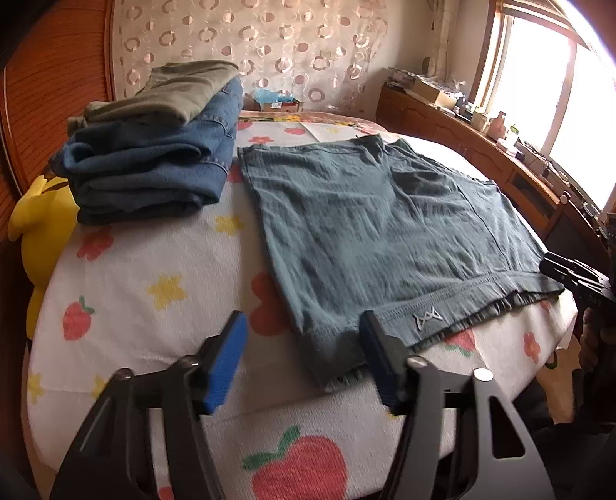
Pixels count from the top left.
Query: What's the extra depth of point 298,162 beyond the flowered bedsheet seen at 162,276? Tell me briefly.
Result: 99 millimetres more distance.
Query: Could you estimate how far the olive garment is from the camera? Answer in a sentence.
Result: The olive garment sits about 138 millimetres away.
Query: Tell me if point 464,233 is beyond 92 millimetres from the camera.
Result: Yes.
